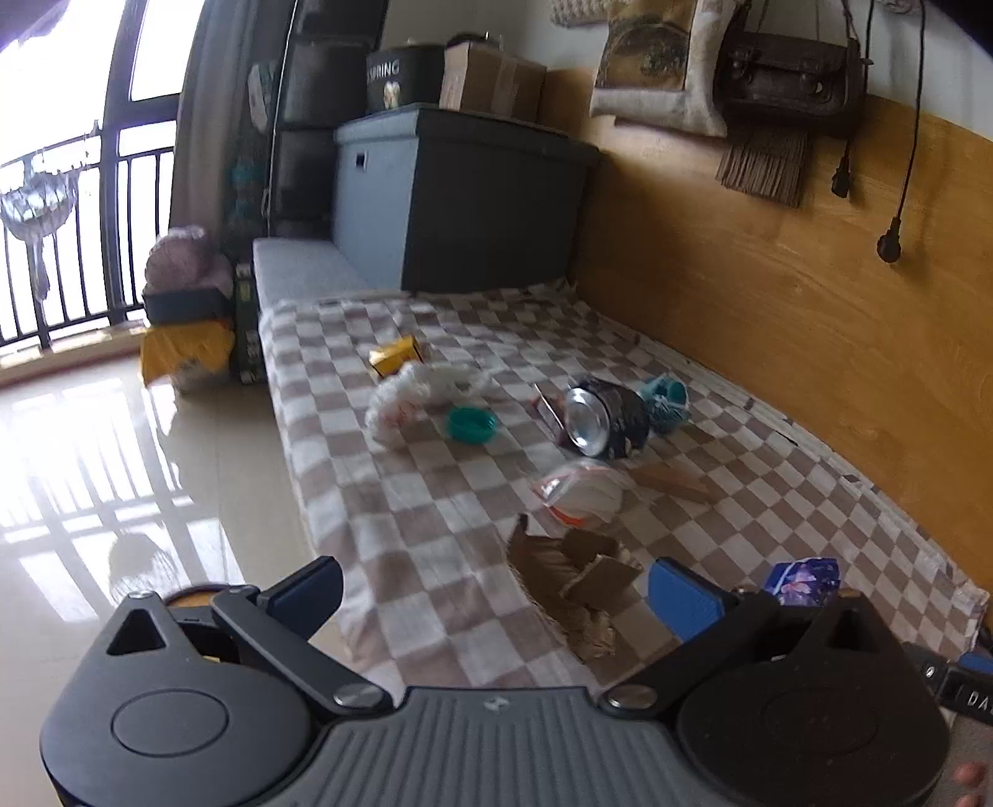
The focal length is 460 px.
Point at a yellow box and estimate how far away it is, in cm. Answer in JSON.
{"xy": [395, 357], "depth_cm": 49.0}
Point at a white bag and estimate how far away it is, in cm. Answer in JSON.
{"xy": [404, 401], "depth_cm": 43.2}
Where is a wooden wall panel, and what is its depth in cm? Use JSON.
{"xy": [776, 298], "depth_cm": 54.5}
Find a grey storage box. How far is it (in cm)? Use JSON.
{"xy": [460, 199], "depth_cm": 69.6}
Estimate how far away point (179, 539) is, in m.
0.918
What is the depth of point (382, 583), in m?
0.302
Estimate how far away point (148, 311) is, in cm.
117.3
